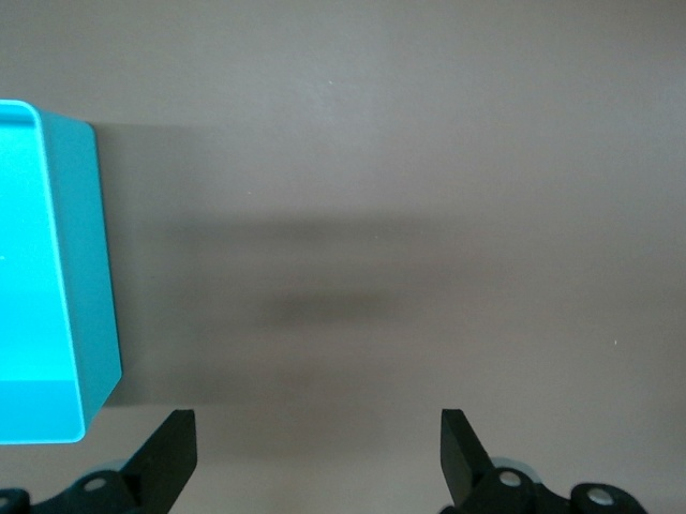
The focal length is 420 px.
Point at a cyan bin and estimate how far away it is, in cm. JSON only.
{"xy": [60, 364], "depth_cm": 49.4}
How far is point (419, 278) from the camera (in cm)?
49.2
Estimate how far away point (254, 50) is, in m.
0.419
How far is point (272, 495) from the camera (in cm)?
56.3
